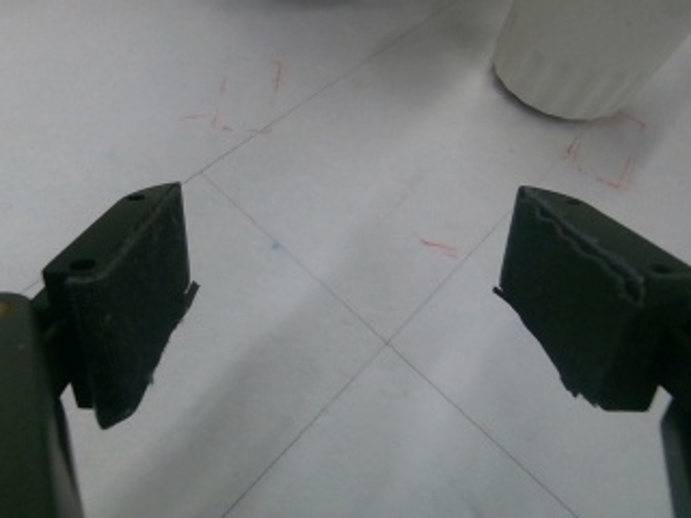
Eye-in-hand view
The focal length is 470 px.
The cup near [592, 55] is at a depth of 17.8 centimetres.
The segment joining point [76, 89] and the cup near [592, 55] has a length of 20.2 centimetres.
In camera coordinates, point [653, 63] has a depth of 18.1 centimetres.
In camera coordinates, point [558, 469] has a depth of 13.7 centimetres.
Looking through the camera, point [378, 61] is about 21.3 centimetres away.
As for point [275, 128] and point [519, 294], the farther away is point [275, 128].
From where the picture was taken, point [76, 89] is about 18.5 centimetres away.
